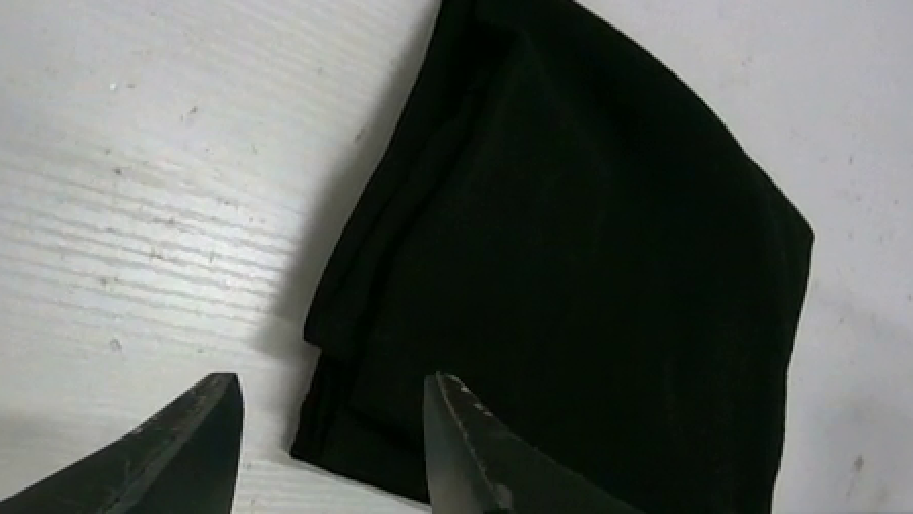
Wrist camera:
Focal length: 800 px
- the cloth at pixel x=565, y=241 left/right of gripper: Right.
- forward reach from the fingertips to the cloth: 11.9 cm.
